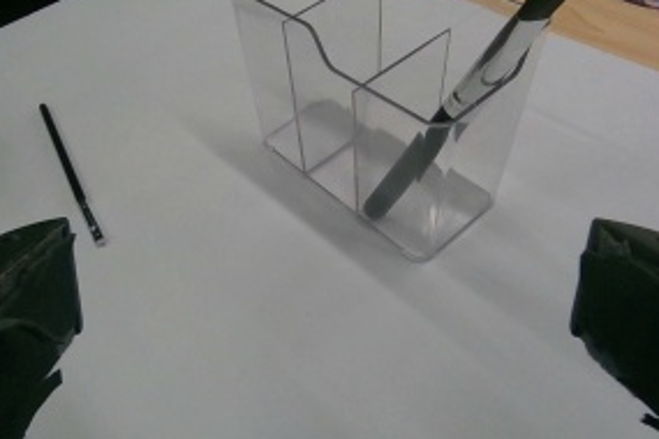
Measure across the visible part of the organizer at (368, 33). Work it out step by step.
True span ≈ 13.1 cm
Edges: (245, 54), (510, 146)
Span in pixels = √((510 - 245)² + (146 - 54)²) = 281 px
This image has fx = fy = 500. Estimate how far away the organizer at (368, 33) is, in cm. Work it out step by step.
Depth = focal length · true span / span in pixels = 500 · 13.1 / 281 = 23.3 cm
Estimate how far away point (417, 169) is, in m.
0.194
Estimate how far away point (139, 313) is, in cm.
24.2
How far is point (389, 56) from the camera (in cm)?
25.7
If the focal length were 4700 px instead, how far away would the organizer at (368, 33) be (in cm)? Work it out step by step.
Depth = focal length · true span / span in pixels = 4700 · 13.1 / 281 = 219.1 cm
